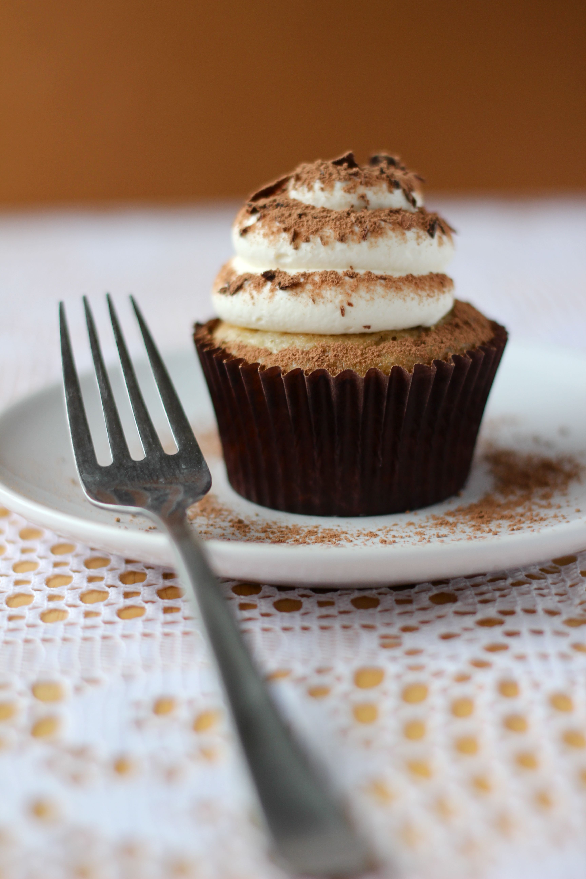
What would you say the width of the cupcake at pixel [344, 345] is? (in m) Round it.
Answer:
~0.07 metres.
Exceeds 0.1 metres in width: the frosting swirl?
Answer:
No.
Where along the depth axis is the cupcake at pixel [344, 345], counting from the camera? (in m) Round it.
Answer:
~0.26 metres.
